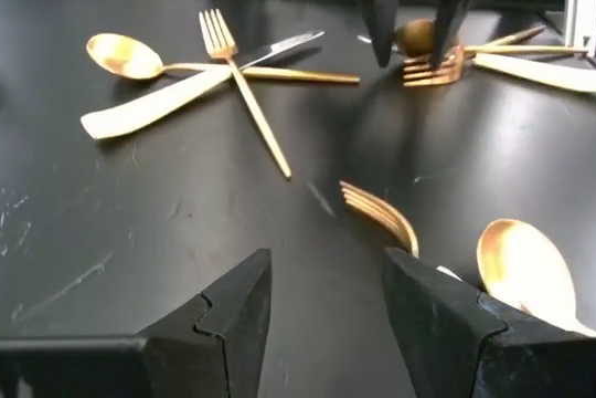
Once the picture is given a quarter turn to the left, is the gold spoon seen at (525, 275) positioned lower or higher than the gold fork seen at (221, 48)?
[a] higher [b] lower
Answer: [a]
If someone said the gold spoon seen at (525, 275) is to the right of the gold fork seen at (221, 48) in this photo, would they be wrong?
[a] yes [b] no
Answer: [b]
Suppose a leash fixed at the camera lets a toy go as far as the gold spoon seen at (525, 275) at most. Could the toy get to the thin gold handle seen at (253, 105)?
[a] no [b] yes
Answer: [a]
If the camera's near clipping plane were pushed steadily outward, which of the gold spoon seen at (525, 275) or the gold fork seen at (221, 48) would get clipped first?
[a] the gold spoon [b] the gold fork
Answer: [a]
